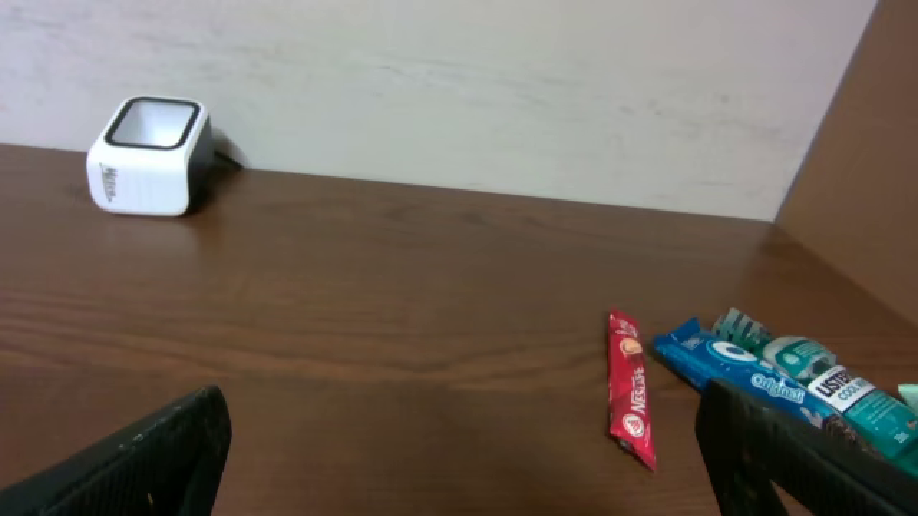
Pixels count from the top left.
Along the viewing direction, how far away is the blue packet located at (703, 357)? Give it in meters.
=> 0.352 m.
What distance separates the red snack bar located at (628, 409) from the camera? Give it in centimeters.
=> 31.8 cm.
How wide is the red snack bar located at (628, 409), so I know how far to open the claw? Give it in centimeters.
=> 2.5 cm.
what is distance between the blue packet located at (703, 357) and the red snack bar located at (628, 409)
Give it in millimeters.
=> 82 mm.
